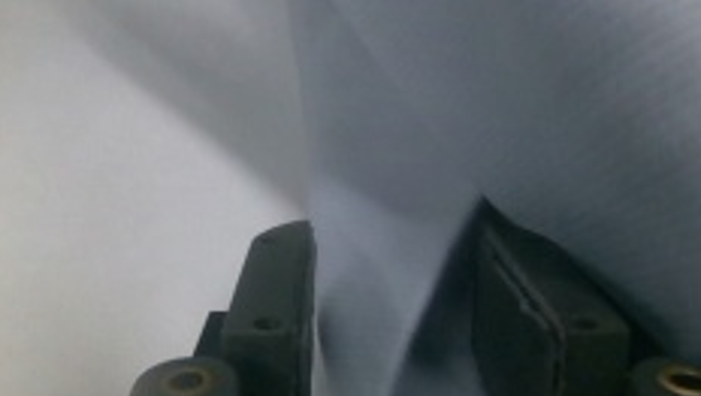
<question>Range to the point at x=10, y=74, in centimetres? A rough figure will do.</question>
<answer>17 centimetres.</answer>
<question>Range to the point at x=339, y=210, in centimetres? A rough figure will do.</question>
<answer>12 centimetres.</answer>
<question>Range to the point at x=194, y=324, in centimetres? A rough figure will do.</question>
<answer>12 centimetres.</answer>
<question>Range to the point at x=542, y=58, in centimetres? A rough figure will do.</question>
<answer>9 centimetres.</answer>
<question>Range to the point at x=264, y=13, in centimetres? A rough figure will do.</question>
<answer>17 centimetres.</answer>
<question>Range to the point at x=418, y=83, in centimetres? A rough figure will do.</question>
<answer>12 centimetres.</answer>
